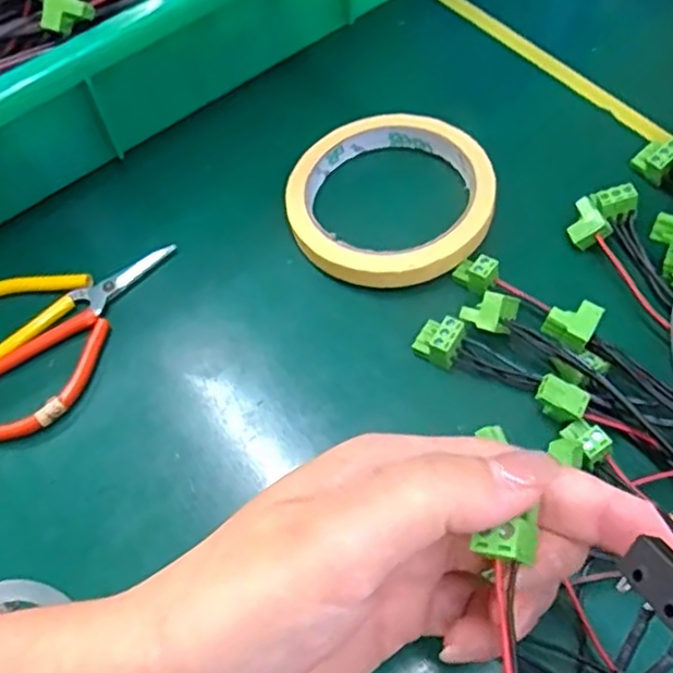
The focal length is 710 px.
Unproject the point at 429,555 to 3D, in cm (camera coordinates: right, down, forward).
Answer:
(2.4, 5.7, 18.6)

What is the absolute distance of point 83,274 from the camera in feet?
1.074

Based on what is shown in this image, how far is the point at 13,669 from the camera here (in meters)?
0.168

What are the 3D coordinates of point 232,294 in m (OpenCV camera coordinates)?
(-0.047, -0.019, 0.322)

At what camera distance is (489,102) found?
40.2cm

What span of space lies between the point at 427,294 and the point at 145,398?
0.129 meters

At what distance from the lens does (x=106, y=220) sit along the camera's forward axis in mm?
344

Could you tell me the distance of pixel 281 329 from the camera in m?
0.311

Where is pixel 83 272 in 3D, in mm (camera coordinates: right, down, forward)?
(-117, -29, 328)

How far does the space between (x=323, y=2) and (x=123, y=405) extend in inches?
9.22

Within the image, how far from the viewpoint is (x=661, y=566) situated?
0.449 ft

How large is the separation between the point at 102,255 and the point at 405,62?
0.206 metres

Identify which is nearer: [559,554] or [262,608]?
[262,608]

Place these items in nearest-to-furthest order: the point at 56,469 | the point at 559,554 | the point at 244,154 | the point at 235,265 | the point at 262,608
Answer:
1. the point at 262,608
2. the point at 559,554
3. the point at 56,469
4. the point at 235,265
5. the point at 244,154

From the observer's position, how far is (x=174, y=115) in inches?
14.55

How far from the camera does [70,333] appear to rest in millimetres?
315

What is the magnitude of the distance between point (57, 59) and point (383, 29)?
0.633ft

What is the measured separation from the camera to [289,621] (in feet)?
0.463

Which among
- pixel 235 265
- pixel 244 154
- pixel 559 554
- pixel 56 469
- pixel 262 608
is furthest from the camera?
pixel 244 154

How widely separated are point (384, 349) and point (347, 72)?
0.607 feet

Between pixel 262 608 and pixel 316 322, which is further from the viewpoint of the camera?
pixel 316 322

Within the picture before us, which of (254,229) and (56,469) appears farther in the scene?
(254,229)

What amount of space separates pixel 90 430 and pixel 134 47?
0.544ft
